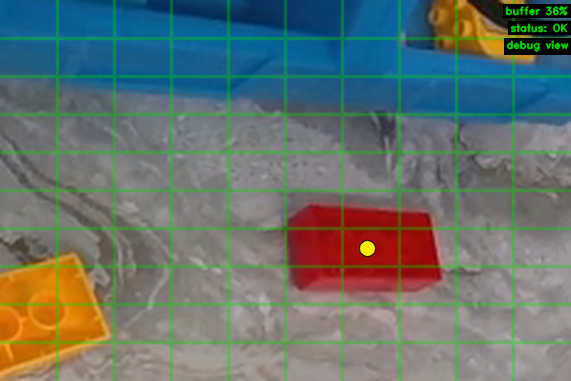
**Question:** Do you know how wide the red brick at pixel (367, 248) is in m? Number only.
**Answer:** 0.036

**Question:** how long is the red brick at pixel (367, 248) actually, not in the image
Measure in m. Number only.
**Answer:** 0.068

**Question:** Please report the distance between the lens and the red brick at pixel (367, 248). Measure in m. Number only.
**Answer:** 0.409

